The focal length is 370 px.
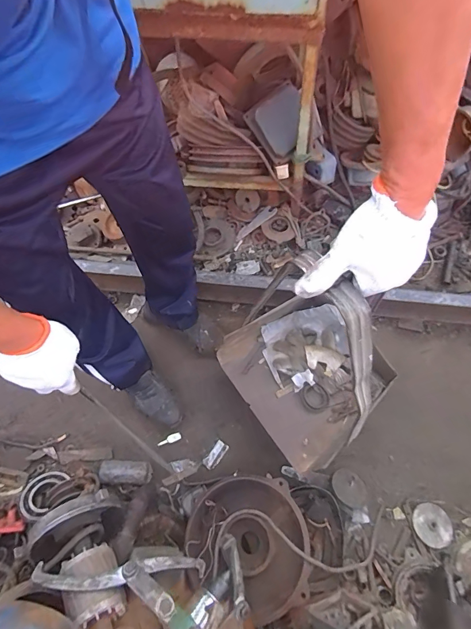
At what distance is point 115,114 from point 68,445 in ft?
2.674

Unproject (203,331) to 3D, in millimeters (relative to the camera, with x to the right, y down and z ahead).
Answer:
(-91, 48, 1059)

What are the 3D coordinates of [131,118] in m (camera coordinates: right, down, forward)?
(-0.149, -0.279, 0.531)

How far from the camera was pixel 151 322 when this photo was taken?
108.7cm

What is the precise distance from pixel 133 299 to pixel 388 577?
968 millimetres

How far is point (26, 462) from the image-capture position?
937 mm

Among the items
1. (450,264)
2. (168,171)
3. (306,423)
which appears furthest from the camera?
(450,264)

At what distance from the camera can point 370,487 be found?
3.076 feet

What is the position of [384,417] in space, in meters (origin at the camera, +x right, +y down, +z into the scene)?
(0.408, 0.281, 1.019)

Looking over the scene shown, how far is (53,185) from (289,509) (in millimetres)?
778

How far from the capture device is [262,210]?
121.5cm

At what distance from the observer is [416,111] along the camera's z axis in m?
0.297

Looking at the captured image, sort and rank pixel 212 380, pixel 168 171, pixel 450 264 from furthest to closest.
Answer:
pixel 450 264
pixel 212 380
pixel 168 171

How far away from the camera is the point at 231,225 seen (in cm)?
122.5

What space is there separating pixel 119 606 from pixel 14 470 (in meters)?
0.455

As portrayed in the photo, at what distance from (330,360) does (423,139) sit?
25.80 inches

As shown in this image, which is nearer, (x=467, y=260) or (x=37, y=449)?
(x=37, y=449)

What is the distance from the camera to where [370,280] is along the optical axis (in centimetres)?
37.8

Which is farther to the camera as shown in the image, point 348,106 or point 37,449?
point 348,106

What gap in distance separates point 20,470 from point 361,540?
33.65 inches

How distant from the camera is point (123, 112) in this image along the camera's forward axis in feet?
1.698

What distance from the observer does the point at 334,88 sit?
1079mm

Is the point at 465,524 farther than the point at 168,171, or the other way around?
the point at 465,524
